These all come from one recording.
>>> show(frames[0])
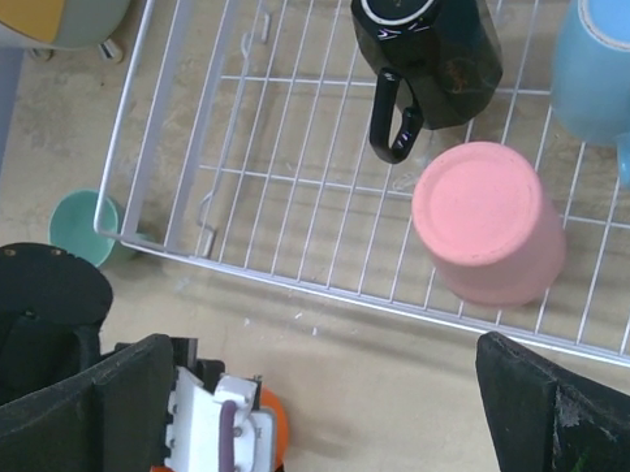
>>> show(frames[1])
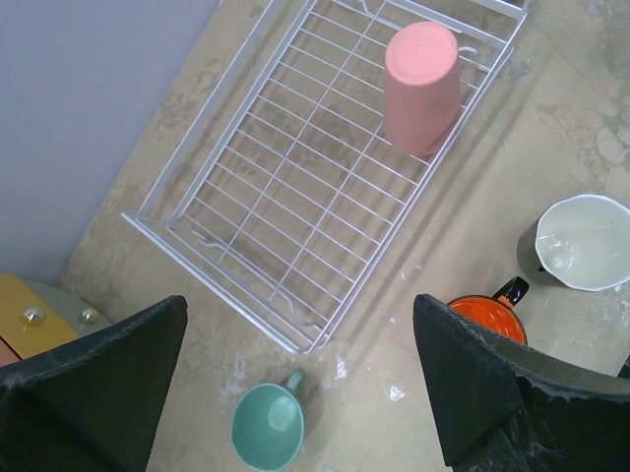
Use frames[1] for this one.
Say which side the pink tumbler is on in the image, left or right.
right
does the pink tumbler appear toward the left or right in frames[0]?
right
